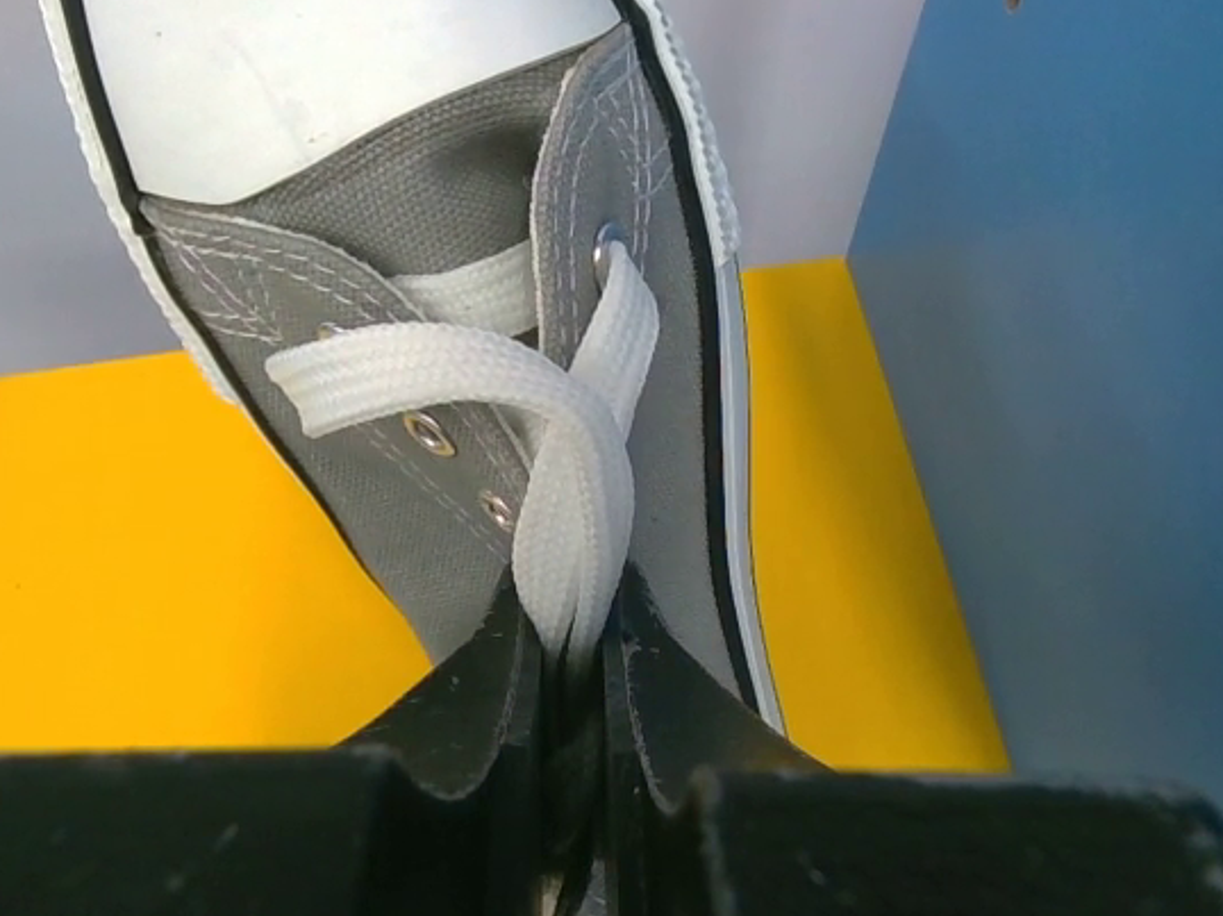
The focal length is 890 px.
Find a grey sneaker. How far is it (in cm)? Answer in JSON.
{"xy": [398, 146], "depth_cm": 11.2}
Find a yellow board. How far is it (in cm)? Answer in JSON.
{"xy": [105, 569], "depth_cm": 26.9}
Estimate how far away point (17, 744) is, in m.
0.25
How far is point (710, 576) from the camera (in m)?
0.16
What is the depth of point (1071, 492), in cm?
18.6
